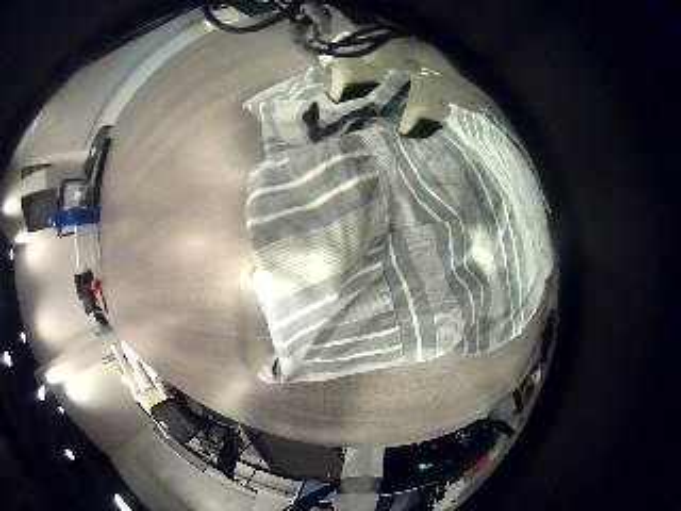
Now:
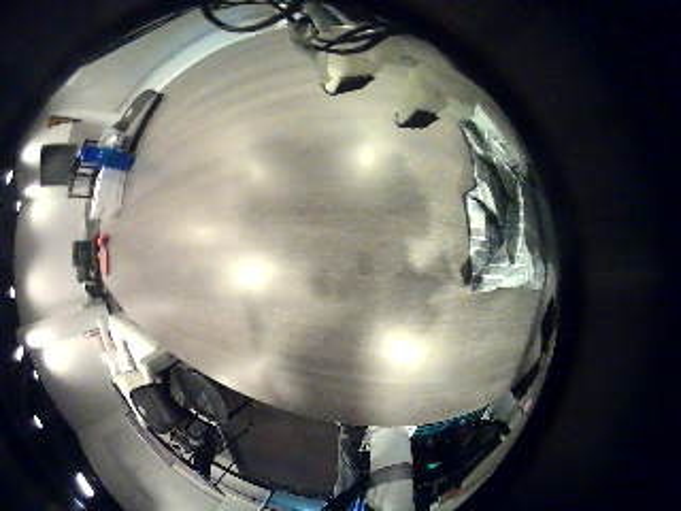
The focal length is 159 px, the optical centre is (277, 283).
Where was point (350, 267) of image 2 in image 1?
[248, 329]
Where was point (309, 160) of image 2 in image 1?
[196, 222]
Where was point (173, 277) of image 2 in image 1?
[146, 325]
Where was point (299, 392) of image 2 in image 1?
[251, 416]
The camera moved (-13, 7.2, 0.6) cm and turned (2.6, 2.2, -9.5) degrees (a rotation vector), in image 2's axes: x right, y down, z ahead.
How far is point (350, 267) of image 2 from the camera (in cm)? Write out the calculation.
In image 1: (248, 329)
Lens distortion: small
With the camera's turn undone = (248, 329) rotated by (-2.6, -2.2, 9.5) degrees = (233, 331)
Parallax in x = 233 - 350 = -117 px
Pixels from centre = 233 - 277 = -44 px
Depth = (focal length * move right - pixels from centre * move ahead) / parallax = (159 * (-13) - (-44) * 0.6) / (-117) = (-2067 - (-26.4)) / (-117) = -2040.6 / (-117) = 17.4 cm
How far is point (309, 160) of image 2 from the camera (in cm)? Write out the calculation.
In image 1: (196, 222)
Lens distortion: too large to triangulate
Depth ~ 16.4 cm
